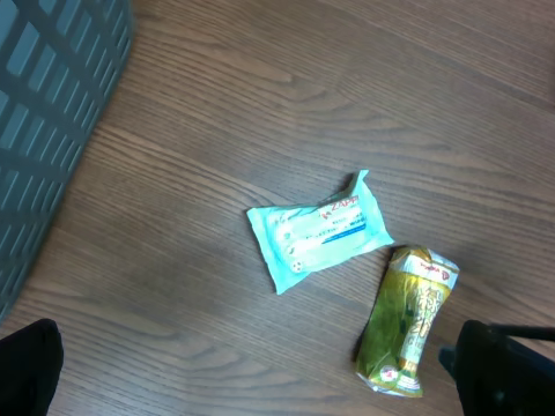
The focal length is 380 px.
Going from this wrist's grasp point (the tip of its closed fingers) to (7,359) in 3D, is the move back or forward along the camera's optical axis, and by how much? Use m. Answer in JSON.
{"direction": "back", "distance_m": 0.022}

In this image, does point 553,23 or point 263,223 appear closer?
point 263,223

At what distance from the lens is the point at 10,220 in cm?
24.9

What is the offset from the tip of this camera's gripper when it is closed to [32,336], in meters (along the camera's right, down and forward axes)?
(-0.049, -0.004, -0.013)

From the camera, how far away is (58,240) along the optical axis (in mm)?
344

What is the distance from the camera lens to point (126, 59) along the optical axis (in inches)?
13.91

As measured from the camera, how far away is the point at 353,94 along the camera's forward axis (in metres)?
0.399

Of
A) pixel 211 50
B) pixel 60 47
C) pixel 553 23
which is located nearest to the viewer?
pixel 60 47

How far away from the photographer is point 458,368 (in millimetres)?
90

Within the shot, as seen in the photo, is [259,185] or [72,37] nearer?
[72,37]

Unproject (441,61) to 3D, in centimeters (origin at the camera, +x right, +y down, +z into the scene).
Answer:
(17.6, -15.8, 41.6)

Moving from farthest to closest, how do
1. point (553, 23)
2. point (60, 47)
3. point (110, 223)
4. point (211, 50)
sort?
point (553, 23) > point (211, 50) > point (110, 223) > point (60, 47)

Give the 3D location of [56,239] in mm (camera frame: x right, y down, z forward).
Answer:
(-212, 30, 344)

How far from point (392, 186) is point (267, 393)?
0.245 metres

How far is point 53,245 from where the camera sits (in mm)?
343

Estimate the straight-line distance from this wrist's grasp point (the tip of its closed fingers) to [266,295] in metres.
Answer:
0.283

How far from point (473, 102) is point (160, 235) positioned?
0.361 meters

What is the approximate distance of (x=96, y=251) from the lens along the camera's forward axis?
0.349 metres

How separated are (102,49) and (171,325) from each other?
9.89 inches

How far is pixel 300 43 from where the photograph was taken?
0.393 meters

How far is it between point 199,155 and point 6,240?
0.180 m

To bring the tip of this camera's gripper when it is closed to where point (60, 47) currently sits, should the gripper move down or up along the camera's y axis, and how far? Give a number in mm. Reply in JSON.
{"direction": "up", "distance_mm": 132}

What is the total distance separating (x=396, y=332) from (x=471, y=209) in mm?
160

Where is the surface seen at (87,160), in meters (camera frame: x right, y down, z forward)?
(-0.185, -0.047, 0.352)

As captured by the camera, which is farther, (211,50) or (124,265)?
(211,50)

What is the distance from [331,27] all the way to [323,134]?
0.380ft

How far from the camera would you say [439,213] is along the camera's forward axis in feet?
1.335
